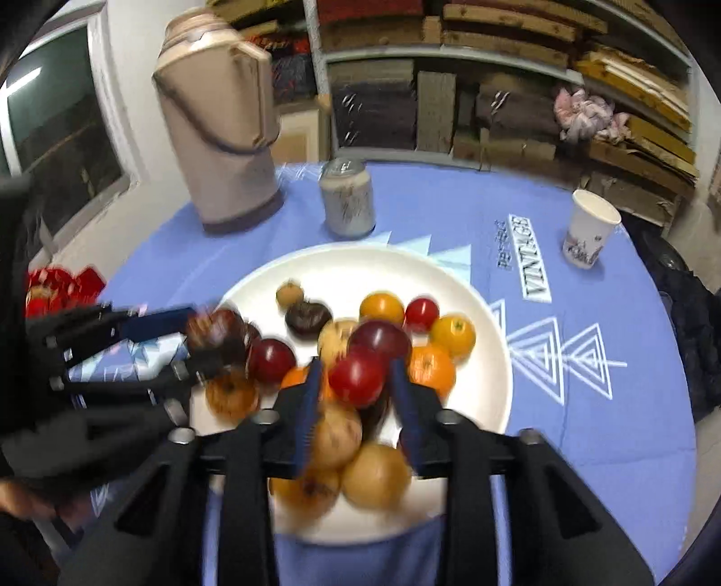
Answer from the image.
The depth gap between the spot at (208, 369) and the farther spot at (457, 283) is 4 inches.
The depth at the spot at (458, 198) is 16 inches.
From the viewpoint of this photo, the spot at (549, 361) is 8 inches away.
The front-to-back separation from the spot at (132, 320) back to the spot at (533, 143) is 29 inches.
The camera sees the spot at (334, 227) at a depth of 14 inches.
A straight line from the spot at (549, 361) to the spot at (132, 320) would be 13 inches long.
